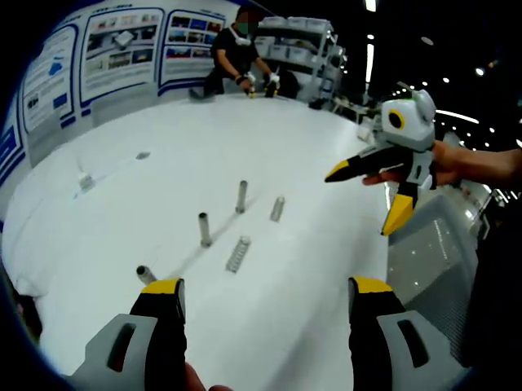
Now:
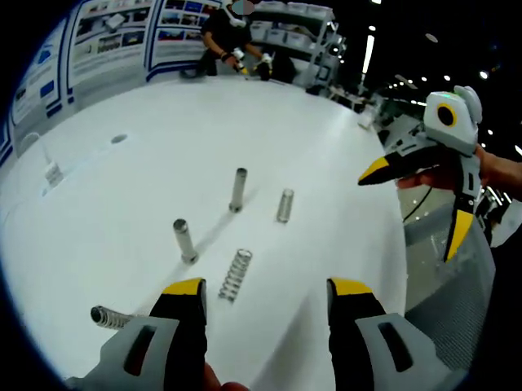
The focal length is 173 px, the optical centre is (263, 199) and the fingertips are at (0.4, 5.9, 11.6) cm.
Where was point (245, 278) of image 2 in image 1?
[244, 257]
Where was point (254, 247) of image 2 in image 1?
[253, 237]
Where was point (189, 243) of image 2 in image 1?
[207, 232]
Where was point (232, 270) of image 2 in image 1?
[235, 251]
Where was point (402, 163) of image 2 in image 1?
[362, 163]
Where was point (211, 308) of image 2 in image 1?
[217, 278]
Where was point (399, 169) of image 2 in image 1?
[360, 169]
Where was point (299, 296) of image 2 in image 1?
[285, 273]
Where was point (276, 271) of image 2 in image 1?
[267, 254]
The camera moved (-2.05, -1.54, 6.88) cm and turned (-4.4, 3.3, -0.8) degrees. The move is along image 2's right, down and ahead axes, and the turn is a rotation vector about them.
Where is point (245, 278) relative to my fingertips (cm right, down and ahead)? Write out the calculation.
In image 1: (244, 257)
Lens distortion: too large to triangulate
Estimated depth ≈ 15.3 cm
Right of the camera ≈ -1.8 cm
Down from the camera ≈ 7.5 cm
From the fingertips = (right, down, depth) − fingertips = (-1.8, 7.5, 15.3) − (0.4, 5.9, 11.6) = (-2.2, 1.6, 3.7) cm
If I closed now, would that point be between the fingertips? no
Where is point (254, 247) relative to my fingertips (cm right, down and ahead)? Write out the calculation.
In image 1: (253, 237)
Lens distortion: small
Corrected for the turn = (253, 237) rotated by (4.4, -3.3, 0.8) degrees = (243, 223)
Parallax in y = 223 − 247 = -24 px
Pixels from centre = 223 − 199 = 24 px
Depth = (focal length × move down − pixels from centre × move ahead) / parallax = (173 × (-1.54) − 24 × 6.88) / (-24) = (-266.42 − 165.12) / (-24) = -431.54 / (-24) = 18.0 cm
Right of the camera = (x − centre x) × depth / focal length = (254 − 263) × 18.0 / 173 = -0.9 cm
Down from the camera = (y − centre y) × depth / focal length = (247 − 199) × 18.0 / 173 = 5.0 cm
From the fingertips = (right, down, depth) − fingertips = (-0.9, 5.0, 18.0) − (0.4, 5.9, 11.6) = (-1.3, -0.9, 6.4) cm
If I closed now, would that point be between the fingertips? no
